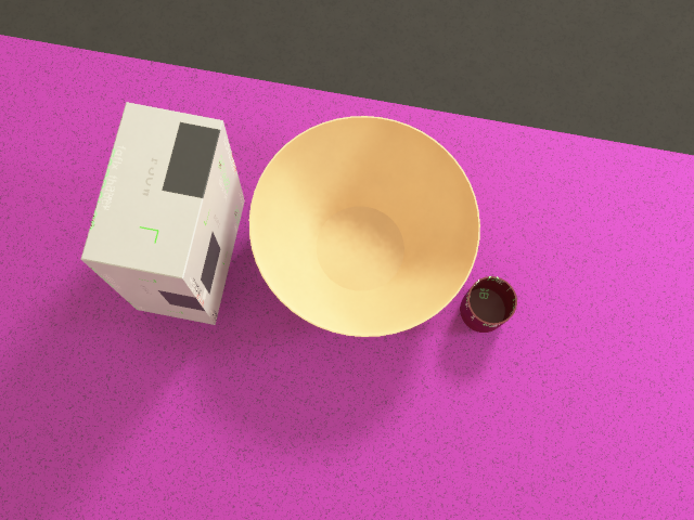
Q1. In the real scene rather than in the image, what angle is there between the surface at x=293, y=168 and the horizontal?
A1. 61 degrees

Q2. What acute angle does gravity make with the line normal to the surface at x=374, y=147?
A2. 57 degrees

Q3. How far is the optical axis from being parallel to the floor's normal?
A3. 15 degrees

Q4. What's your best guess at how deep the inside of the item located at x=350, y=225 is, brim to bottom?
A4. 3.2 inches

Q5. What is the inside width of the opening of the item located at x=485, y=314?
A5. 1.6 inches

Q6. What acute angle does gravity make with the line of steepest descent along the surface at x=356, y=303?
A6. 46 degrees

